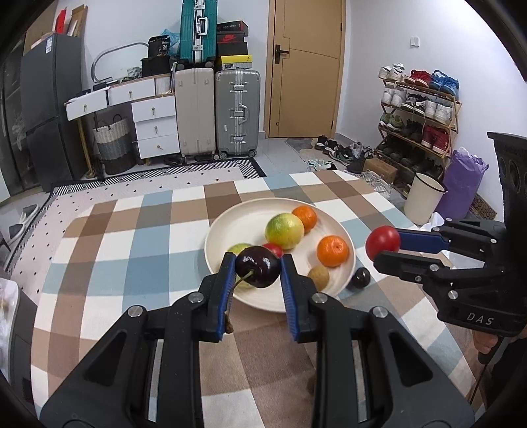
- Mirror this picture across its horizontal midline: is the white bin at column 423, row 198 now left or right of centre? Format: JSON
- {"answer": "right"}
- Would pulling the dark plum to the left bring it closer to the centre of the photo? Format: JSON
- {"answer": "yes"}
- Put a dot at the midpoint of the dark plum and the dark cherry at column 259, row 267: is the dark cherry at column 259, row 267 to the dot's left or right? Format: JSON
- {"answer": "left"}
